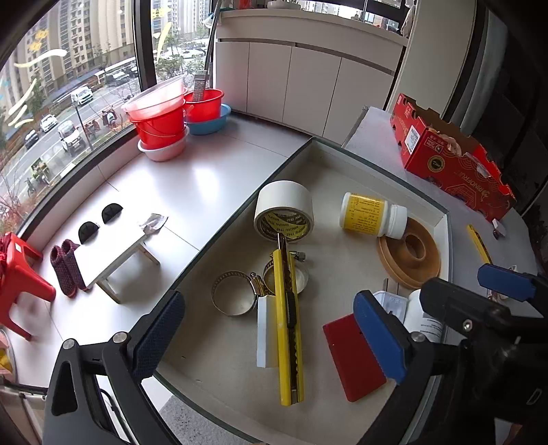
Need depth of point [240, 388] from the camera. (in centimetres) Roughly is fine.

12 centimetres.

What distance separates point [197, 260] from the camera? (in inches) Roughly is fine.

5 inches.

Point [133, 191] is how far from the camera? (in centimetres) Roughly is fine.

93 centimetres.

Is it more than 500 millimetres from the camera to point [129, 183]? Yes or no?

Yes.

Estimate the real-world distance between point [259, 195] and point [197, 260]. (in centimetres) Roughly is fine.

7 centimetres.

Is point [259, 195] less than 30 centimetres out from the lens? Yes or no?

Yes.

